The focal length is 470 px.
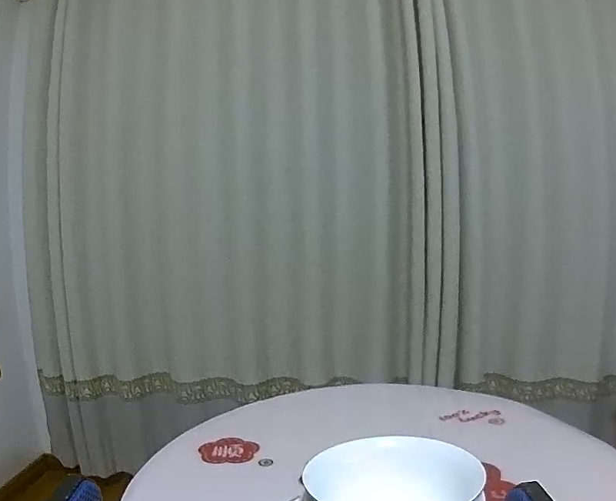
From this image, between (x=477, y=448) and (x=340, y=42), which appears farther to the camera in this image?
(x=340, y=42)

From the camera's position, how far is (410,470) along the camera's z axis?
11.99 inches

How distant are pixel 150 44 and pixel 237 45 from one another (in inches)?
12.26

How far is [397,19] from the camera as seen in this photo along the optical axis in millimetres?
1387

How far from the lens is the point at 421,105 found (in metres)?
1.377

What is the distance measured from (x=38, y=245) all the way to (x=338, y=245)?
1.090 meters

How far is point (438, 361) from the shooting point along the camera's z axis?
4.627 ft

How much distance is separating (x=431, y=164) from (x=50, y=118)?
1303mm

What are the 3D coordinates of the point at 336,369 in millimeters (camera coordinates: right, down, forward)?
(93, 381, 1503)

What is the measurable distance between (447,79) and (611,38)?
0.674 m

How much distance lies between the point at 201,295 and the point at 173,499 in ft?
3.670

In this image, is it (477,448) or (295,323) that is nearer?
(477,448)

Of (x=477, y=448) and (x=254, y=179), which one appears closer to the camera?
(x=477, y=448)

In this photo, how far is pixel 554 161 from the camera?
1.369 m

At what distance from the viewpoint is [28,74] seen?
152.5 cm

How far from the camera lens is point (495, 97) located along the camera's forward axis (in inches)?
53.93

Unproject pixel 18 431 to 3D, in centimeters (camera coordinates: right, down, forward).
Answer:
(-117.7, 68.0, 156.5)

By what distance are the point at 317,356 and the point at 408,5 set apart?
117.8 centimetres

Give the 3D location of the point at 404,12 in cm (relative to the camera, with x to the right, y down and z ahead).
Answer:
(30.1, -76.7, 136.1)

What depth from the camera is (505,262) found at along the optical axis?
1.406 m

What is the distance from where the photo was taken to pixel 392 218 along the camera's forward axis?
4.760ft
